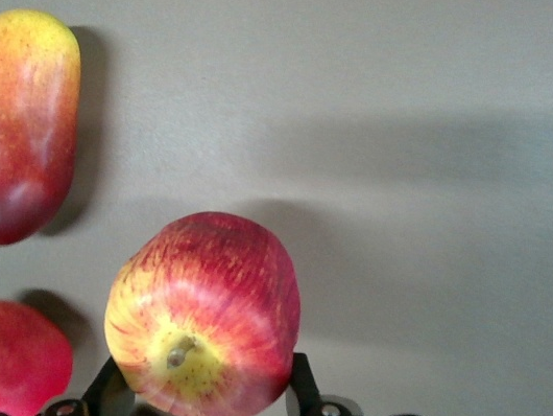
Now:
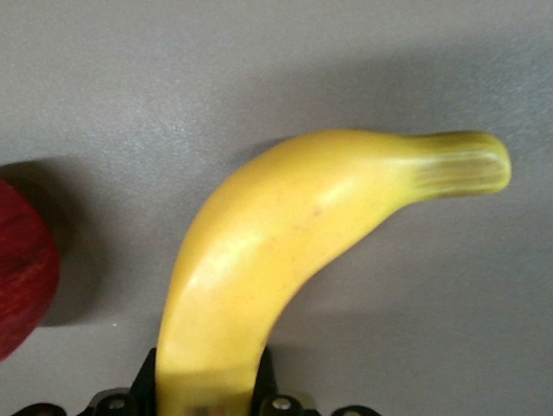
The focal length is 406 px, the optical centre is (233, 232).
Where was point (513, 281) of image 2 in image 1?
[548, 304]
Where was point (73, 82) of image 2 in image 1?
[277, 132]
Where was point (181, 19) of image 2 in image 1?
[362, 107]
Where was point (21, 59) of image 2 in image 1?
[242, 111]
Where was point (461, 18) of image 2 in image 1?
[542, 138]
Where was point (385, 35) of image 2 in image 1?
[493, 140]
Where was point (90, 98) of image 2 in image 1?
[286, 145]
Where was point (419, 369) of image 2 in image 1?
[476, 355]
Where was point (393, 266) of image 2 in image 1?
[471, 284]
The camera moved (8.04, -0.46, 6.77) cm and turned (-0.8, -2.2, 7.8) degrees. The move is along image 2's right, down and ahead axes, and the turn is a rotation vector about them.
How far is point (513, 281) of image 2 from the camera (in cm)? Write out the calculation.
In image 1: (548, 304)
Lens distortion: small
Corrected for the turn = (548, 304) rotated by (0.8, 2.2, -7.8) degrees = (580, 255)
Parallax in x = 580 - 513 = 67 px
Pixels from centre = 580 - 233 = 347 px
Depth = (focal length * move right - pixels from centre * move ahead) / parallax = (406 * 8.04 - 347 * 6.77) / 67 = (3264.24 - 2349.19) / 67 = 915.05 / 67 = 13.7 cm
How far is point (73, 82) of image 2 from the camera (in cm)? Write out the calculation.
In image 1: (277, 132)
Lens distortion: small
Corrected for the turn = (277, 132) rotated by (0.8, 2.2, -7.8) degrees = (278, 119)
Parallax in x = 278 - 73 = 205 px
Pixels from centre = 278 - 233 = 45 px
Depth = (focal length * move right - pixels from centre * move ahead) / parallax = (406 * 8.04 - 45 * 6.77) / 205 = (3264.24 - 304.65) / 205 = 2959.59 / 205 = 14.4 cm
